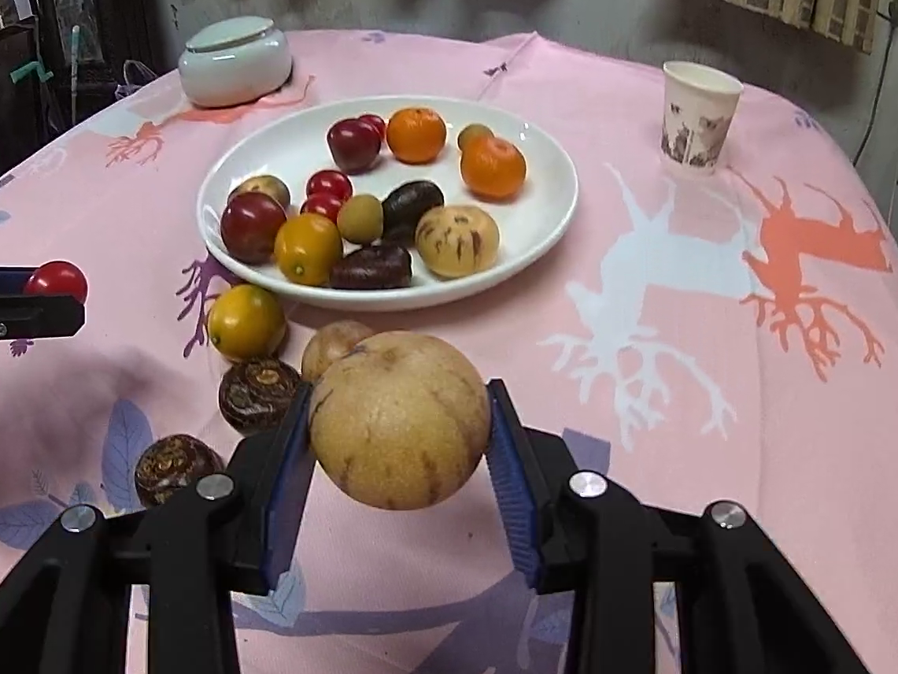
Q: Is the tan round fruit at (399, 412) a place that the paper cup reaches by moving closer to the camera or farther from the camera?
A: closer
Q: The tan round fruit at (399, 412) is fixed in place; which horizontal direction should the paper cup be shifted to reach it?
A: left
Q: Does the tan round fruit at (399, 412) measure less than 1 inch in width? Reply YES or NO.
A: NO
